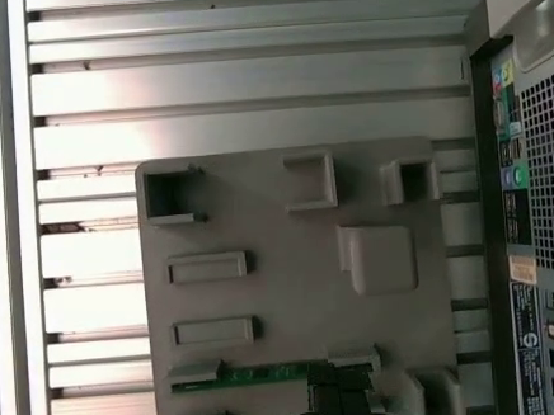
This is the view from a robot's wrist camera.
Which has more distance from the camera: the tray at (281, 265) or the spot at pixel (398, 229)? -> tray at (281, 265)
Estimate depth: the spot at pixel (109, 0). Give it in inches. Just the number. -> 14.8
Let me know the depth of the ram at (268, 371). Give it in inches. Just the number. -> 13.9
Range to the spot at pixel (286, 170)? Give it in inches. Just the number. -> 14.2
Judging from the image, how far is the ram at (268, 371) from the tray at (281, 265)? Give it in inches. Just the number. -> 2.9
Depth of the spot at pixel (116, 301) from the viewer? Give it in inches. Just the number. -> 14.7
